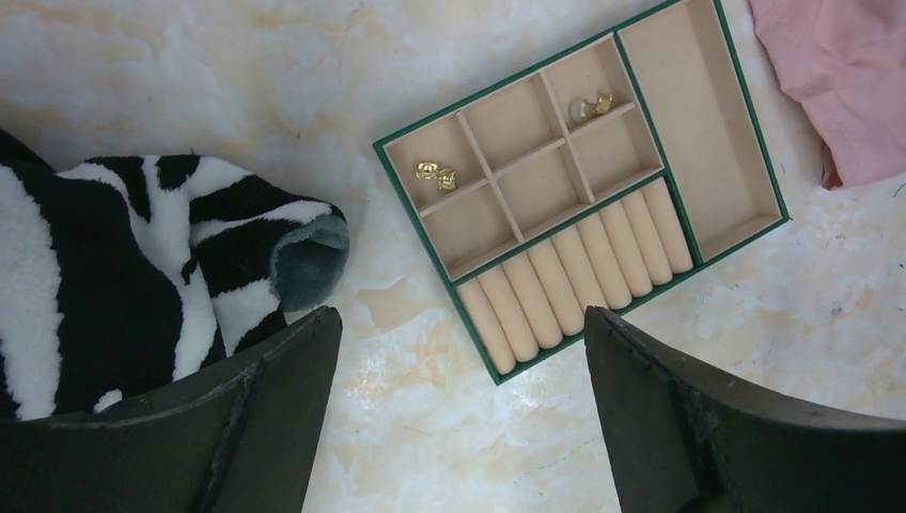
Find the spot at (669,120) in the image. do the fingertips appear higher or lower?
lower
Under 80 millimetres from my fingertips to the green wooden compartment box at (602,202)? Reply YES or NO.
NO
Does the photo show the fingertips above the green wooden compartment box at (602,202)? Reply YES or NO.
NO
